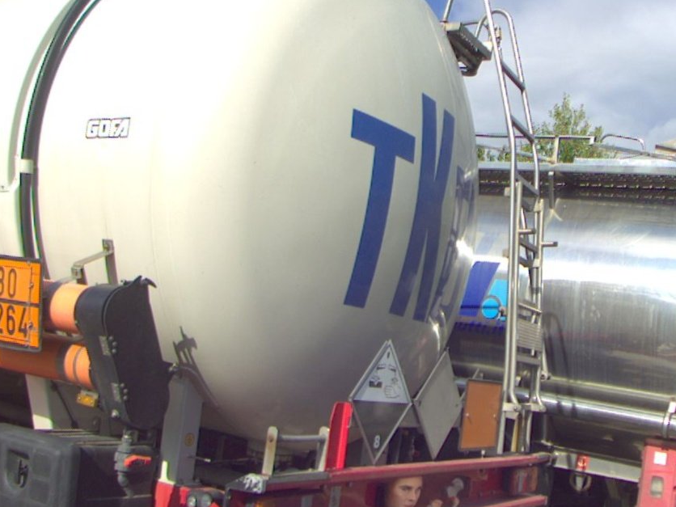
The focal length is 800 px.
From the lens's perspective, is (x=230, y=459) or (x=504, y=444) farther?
(x=230, y=459)

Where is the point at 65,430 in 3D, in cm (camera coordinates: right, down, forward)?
(-111, 70, 329)

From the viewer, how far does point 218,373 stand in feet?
9.46

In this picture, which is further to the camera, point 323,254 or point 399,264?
point 399,264

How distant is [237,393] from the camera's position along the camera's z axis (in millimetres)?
2939

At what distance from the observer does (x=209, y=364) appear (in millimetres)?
2887

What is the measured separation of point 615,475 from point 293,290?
417 centimetres

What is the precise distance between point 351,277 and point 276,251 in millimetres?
332

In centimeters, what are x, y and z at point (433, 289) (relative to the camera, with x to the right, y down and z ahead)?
(40, 14, 331)

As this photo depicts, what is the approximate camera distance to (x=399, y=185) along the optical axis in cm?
306

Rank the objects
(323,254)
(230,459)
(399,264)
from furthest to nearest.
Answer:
1. (230,459)
2. (399,264)
3. (323,254)

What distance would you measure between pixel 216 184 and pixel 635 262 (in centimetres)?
403

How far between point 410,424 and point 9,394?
265 centimetres

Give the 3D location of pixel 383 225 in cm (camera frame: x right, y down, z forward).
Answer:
(17, -10, 300)

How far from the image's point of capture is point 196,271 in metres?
2.74

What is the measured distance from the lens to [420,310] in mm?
3254

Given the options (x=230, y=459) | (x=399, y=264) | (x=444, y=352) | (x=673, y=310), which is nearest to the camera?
(x=399, y=264)

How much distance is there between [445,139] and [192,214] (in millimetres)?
1137

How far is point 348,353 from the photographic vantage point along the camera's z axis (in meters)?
3.05

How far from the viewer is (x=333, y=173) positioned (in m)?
2.84

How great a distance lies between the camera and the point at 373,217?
298 centimetres

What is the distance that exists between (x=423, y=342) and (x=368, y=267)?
1.87ft

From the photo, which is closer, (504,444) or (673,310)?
(504,444)
